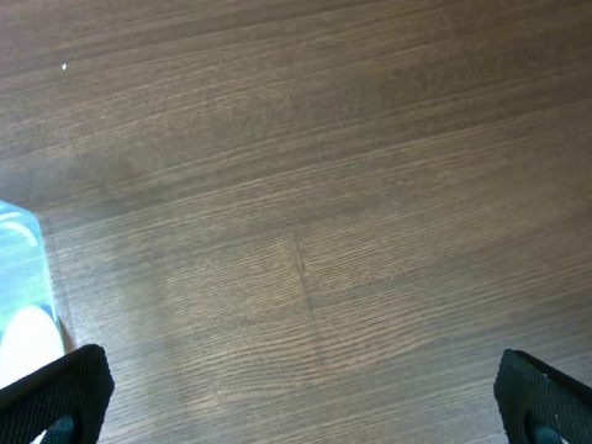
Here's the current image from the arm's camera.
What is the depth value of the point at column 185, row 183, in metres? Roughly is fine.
0.29m from the camera.
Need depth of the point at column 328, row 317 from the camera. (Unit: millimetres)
That's 272mm.
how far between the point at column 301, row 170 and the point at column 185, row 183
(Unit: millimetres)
Close to 84mm.
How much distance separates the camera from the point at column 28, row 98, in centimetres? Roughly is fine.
It's 31cm away.
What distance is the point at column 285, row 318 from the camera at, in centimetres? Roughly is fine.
The camera is 27cm from the point at column 285, row 318.
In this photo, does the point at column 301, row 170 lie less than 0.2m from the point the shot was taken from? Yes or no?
no
